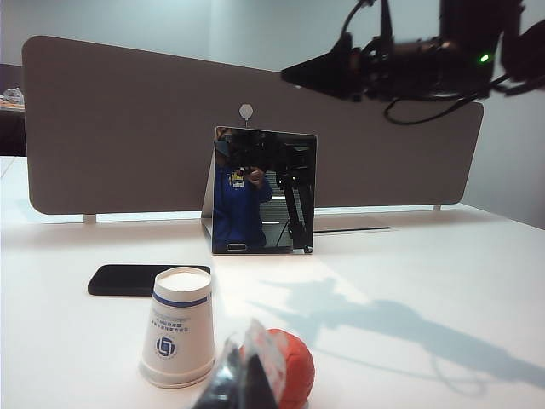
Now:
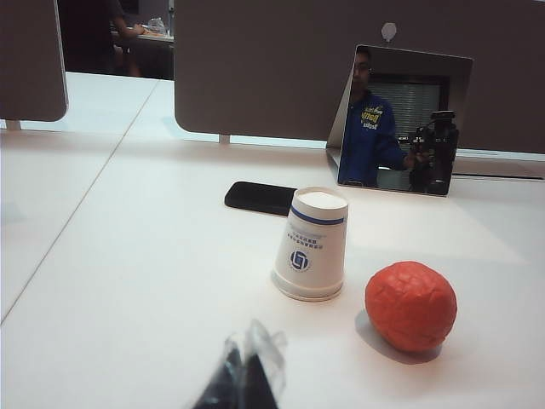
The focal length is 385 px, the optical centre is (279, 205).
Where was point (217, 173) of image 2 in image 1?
[81, 257]
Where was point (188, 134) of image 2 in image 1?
[47, 216]
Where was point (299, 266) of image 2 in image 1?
[166, 352]
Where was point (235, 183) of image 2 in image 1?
[101, 267]
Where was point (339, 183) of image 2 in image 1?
[213, 253]
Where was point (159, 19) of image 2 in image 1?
[17, 89]
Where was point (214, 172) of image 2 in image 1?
[77, 257]
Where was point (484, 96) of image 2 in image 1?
[334, 162]
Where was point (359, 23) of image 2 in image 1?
[219, 104]
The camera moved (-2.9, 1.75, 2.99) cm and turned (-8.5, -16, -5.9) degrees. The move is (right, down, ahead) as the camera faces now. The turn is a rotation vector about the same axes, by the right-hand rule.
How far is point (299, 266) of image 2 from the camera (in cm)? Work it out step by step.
Match in image 1: (166, 352)
Lens distortion: small
Without the rotation = (166, 352) rotated by (8.5, 16, 5.9) degrees = (269, 279)
Shift in x = 269 − 299 = -30 px
Pixels from centre = 269 − 279 = -10 px
Depth = (focal length × move right − pixels from centre × move ahead) / shift = (385 × (-2.9) − (-10) × 2.99) / (-30) = (-1116.5 − (-29.9)) / (-30) = -1086.6 / (-30) = 36.2 cm
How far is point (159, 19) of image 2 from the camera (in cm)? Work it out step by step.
Match in image 1: (17, 89)
Lens distortion: small
Without the rotation = (17, 89) rotated by (8.5, 16, 5.9) degrees = (157, 24)
Shift in y = 24 − 19 = 5 px, too small to triangulate
Estimated depth ≈ 379.4 cm
